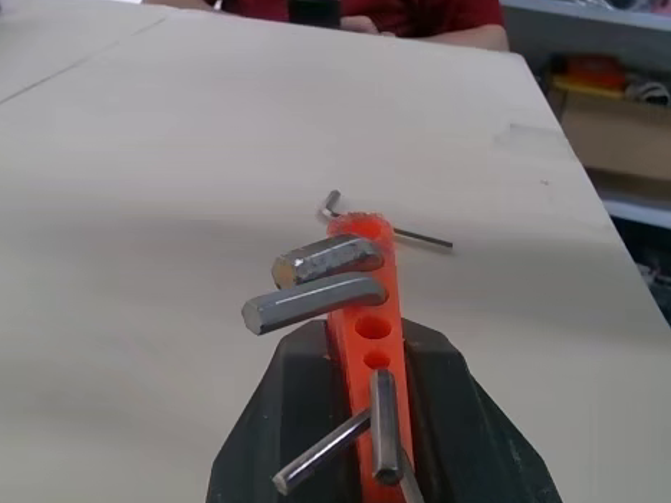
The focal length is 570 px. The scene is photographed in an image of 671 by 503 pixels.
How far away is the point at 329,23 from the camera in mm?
772

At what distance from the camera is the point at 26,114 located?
34.5 cm

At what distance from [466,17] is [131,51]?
652mm

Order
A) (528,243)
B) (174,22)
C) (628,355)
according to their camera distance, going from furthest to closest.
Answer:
(174,22), (528,243), (628,355)

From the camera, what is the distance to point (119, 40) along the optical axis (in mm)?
512

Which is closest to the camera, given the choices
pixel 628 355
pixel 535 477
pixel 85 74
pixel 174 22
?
pixel 535 477

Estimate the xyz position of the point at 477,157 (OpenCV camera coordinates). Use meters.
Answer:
(0.091, -0.060, 0.377)

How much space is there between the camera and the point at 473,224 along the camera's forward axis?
11.61 inches

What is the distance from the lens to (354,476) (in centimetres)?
6.6

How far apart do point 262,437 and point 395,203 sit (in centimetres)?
24.4

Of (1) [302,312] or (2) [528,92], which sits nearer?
(1) [302,312]

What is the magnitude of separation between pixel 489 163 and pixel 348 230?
0.305 metres

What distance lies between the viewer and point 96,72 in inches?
16.92

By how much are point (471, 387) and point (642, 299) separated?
0.219 m

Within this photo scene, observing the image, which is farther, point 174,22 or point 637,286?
point 174,22

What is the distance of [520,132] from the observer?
42.8cm

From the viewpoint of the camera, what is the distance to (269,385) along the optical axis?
74 millimetres

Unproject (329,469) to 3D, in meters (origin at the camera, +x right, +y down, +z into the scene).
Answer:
(-0.001, 0.024, 0.061)

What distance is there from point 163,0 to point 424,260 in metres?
0.915

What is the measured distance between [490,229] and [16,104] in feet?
0.988

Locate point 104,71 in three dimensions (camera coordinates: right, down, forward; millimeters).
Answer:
(-178, -139, 436)

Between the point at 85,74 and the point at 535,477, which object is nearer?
the point at 535,477

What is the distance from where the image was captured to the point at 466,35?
940 mm
